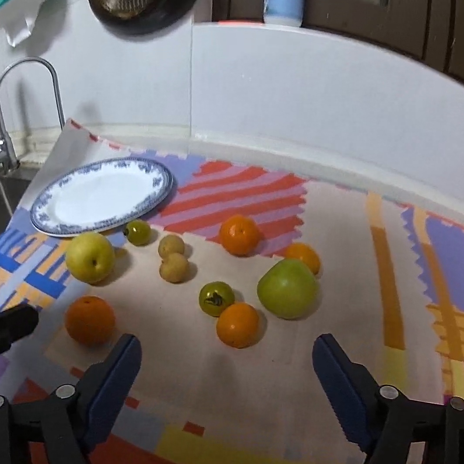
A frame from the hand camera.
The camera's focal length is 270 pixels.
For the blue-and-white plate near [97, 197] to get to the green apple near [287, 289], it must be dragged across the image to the right.
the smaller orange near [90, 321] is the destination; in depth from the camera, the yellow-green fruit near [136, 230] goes closer
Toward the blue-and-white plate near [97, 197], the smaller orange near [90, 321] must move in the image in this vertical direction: up.
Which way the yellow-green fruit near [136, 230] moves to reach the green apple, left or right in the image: right.
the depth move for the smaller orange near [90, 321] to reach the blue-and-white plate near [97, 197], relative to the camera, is farther
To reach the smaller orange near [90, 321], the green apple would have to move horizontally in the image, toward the left.
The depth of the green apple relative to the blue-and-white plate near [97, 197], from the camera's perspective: closer.
